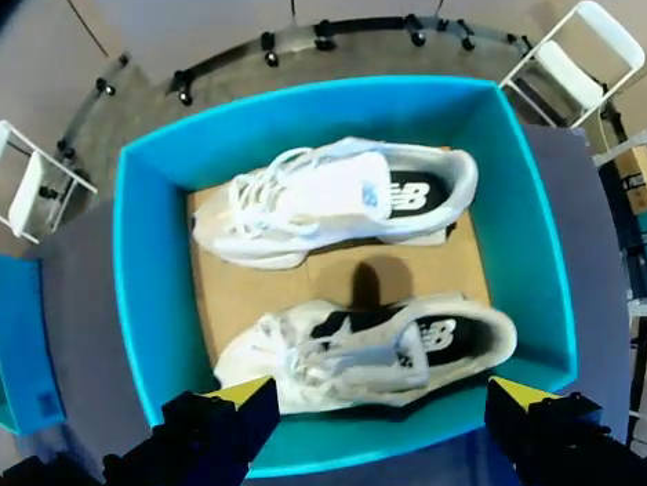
farther from viewpoint the surface at (573,264) vs the surface at (563,296) = the surface at (573,264)
farther object (the surface at (170,298) | the surface at (322,330)) = the surface at (170,298)
camera-nearest of the surface at (345,448) and the surface at (175,276) = the surface at (345,448)
depth to the surface at (291,361) = 0.224m
d(the surface at (170,298), the surface at (563,296)) = 0.376m
